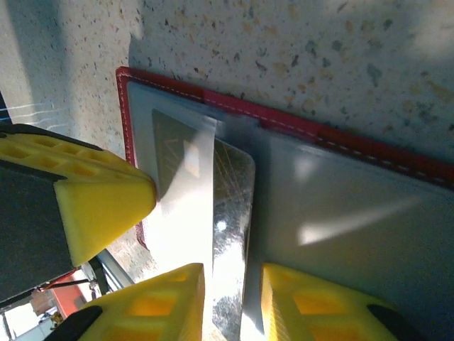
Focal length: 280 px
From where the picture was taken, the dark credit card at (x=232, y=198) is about 9 cm away.
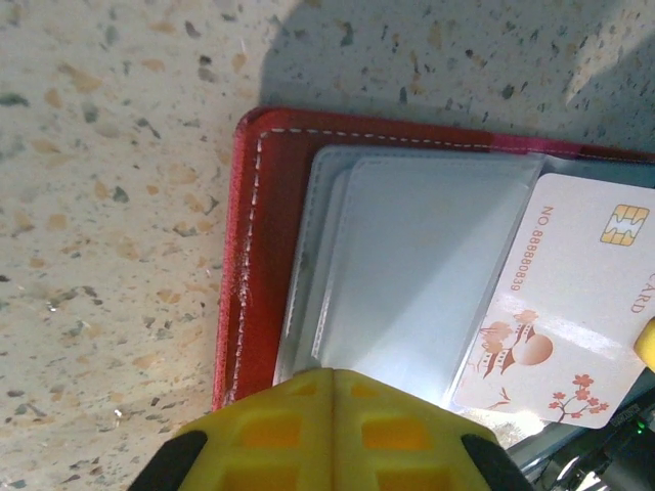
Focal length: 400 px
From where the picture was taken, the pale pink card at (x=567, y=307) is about 11 cm away.
